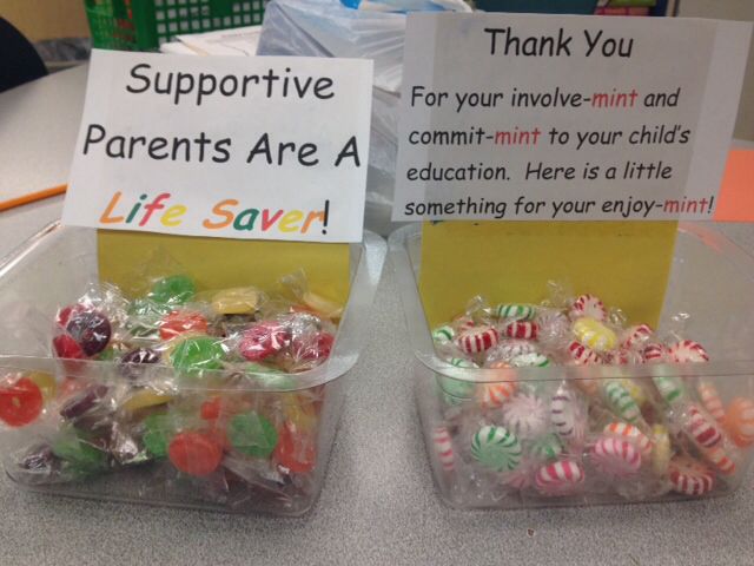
| the purple wrapped candy at [83, 402] or the yellow card stock at [544, 260] in front | purple wrapped candy |
| the green wrapped candy at [78, 452] length estimate (centimeters) | 2.5 |
| approx. length of the peppermint candy at [559, 479] (centimeters) | 2.3 |
| physical length of the yellow wrapped candy at [237, 301] (centimeters) | 2.5 |
| bigger (the white paper sign at [566, 117] or the purple wrapped candy at [83, 402]) | white paper sign |
